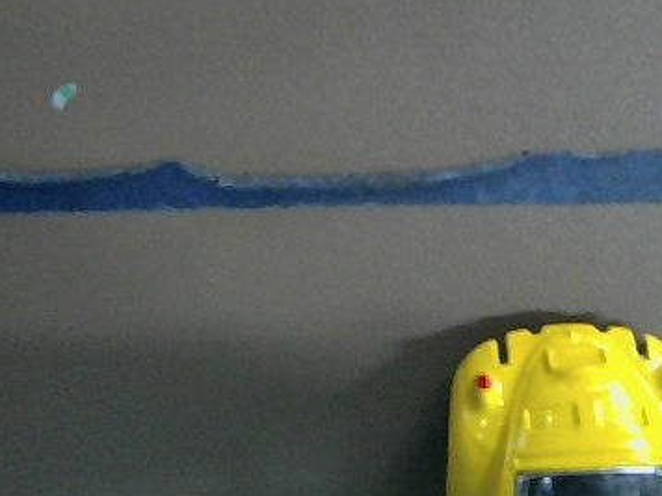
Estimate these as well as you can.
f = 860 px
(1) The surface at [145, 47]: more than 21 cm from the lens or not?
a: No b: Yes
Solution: a
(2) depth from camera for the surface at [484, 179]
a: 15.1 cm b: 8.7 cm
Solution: a
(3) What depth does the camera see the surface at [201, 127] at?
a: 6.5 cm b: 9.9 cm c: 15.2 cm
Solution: c
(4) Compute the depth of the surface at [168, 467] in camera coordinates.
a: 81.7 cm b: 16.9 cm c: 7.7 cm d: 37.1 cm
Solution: b
